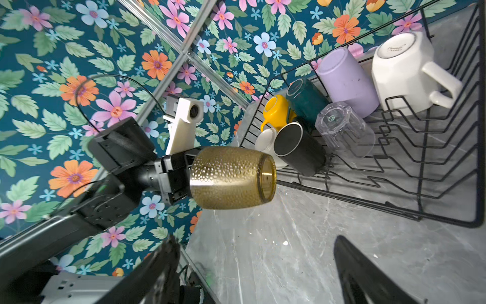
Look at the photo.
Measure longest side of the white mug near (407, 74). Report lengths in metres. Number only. 0.120
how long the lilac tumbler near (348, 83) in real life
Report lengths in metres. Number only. 0.145
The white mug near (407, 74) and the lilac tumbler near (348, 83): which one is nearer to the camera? white mug
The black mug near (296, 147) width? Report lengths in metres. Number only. 0.072
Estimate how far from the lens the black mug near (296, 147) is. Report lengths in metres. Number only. 0.334
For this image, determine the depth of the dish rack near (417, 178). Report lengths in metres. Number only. 0.261
